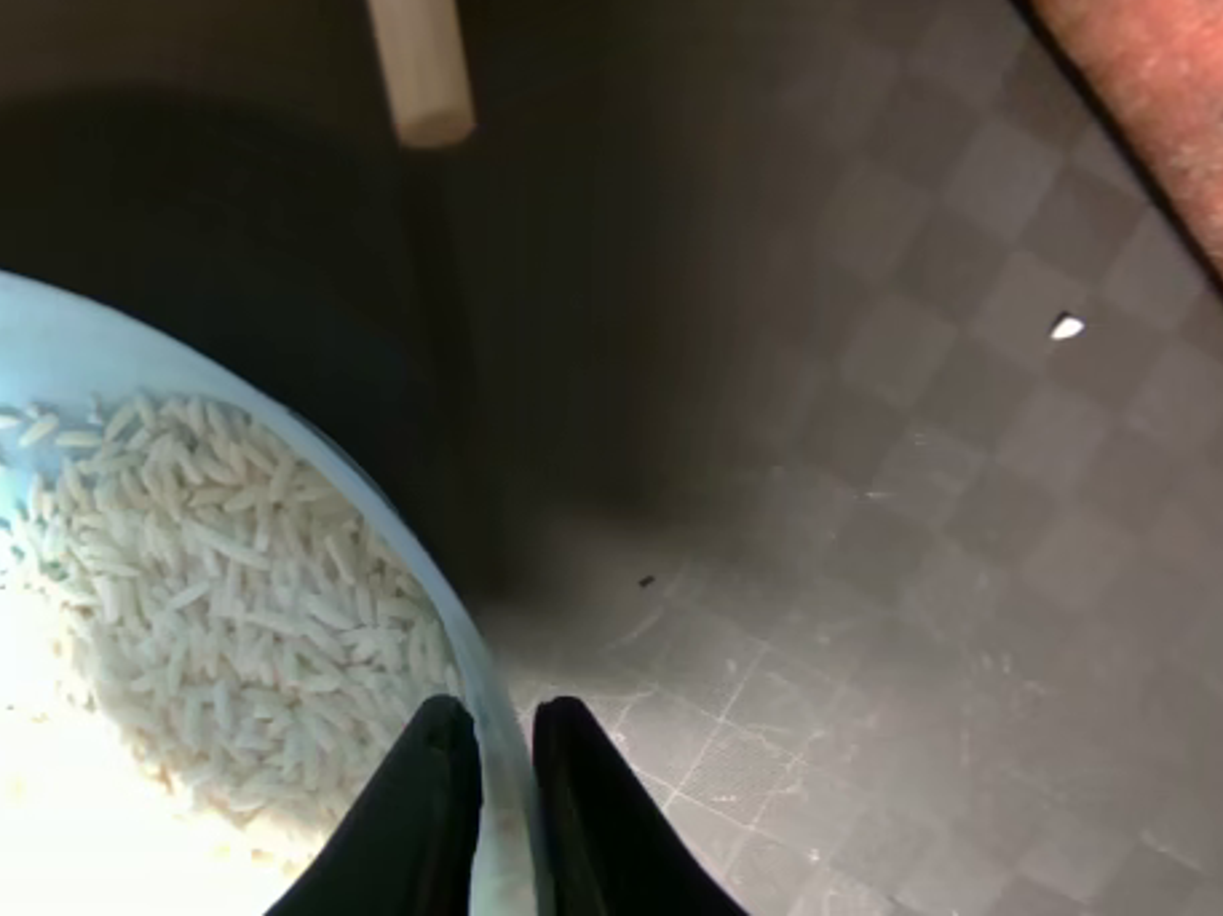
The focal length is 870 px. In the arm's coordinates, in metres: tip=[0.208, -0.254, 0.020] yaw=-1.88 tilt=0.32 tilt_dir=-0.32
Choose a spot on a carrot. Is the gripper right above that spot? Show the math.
Carrot: at (1197, 36)
Where the gripper would land: (486, 651)
Gap right in the image ≈ 0.074 m
Gap up in the image ≈ 0.077 m
Image right, in the arm's axes = (cos(yaw), sin(yaw)) = (cos(-1.88), sin(-1.88)) = (-0.304, -0.953)
Image up, in the arm's axes = (-sin(yaw), cos(yaw)) = (0.953, -0.304)
Move = gap right × image right + gap up × image up = 0.074 × (-0.304, -0.953) + 0.077 × (0.953, -0.304) = (0.051, -0.094) m
Goal = tip + move = (0.208, -0.254) + (0.051, -0.094) = (0.259, -0.348) m
Distance to move = √(0.051² + (-0.094)²) = 0.107 m
Lined up (within 0.02 m)? 0.107 ≥ 0.02, so no
